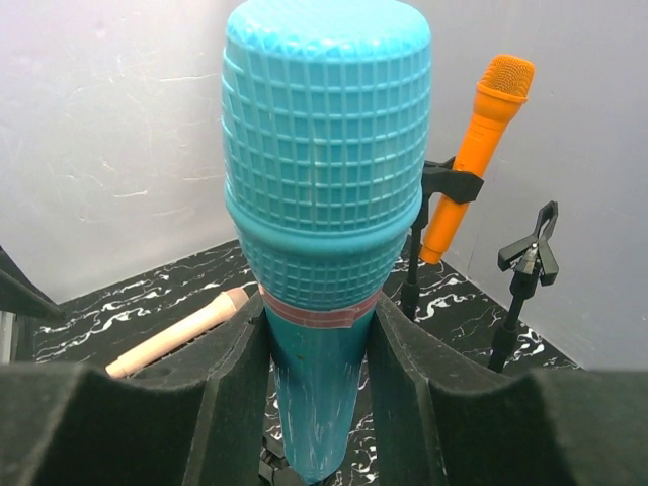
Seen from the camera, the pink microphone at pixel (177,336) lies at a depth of 24 inches.
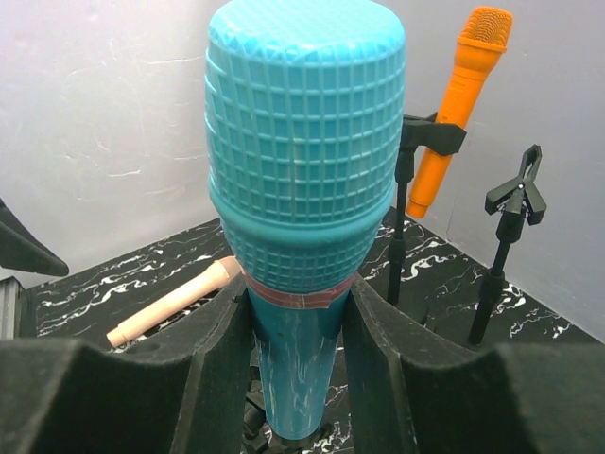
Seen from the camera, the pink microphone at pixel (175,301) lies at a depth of 24 inches.
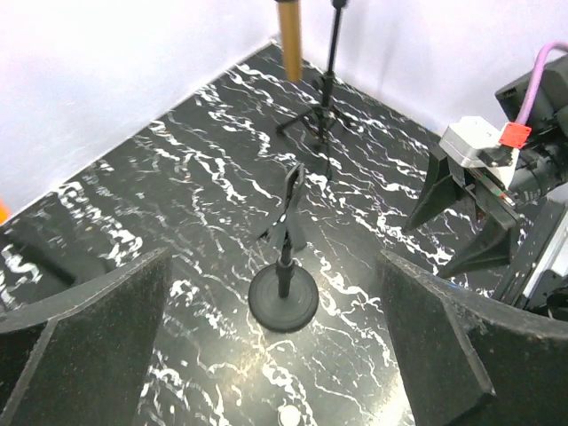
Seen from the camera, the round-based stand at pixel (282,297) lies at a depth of 21 inches.
